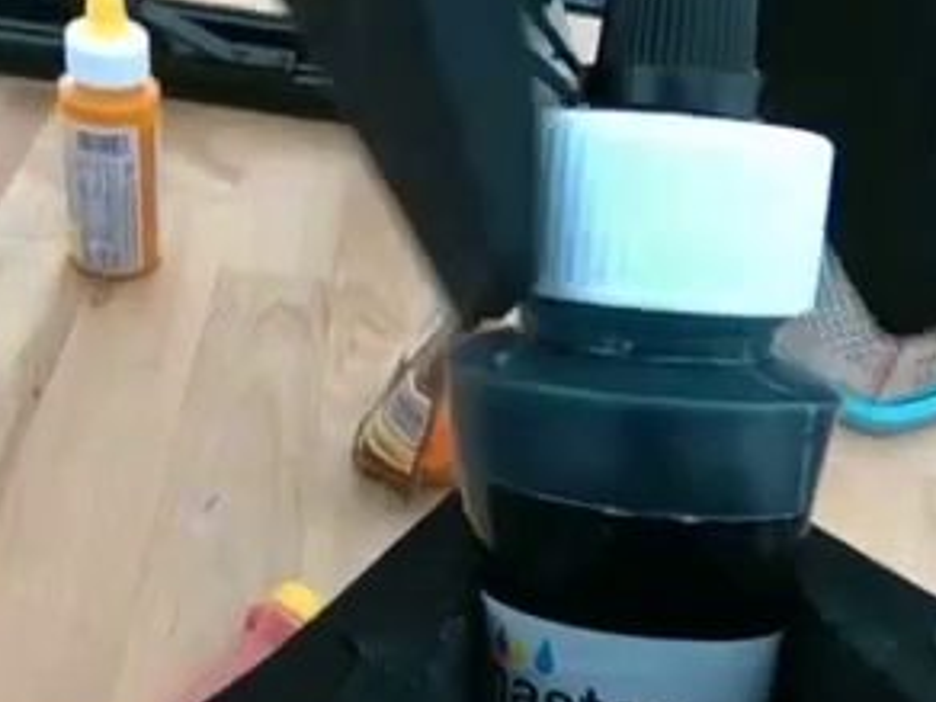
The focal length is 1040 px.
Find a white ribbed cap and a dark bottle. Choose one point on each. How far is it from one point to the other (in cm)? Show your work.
White ribbed cap: at (684, 200), depth: about 7.5 cm
Dark bottle: at (639, 424), depth: about 7.4 cm
Gap in the image plane: about 1.6 cm
Depth gap = 7.5 - 7.4 = 0.1 cm
Total distance = sqrt(gap in the image plane^2 + depth gap^2) = sqrt(1.6^2 + 0.1^2) = 1.6 cm
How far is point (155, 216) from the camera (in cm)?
40.0
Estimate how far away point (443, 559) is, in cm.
8.6
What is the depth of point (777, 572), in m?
0.08
